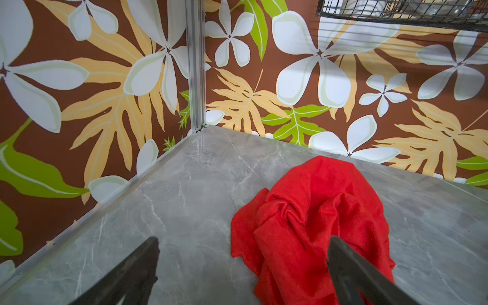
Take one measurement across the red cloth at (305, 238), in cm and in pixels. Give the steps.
Real span ~ 19.4 cm
Opposite edges: (244, 263), (382, 207)
Span in the image = sqrt((382 - 244)**2 + (263 - 207)**2) = 149 px
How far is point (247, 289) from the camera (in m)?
0.20
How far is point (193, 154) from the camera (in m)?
0.40
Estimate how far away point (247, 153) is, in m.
0.43
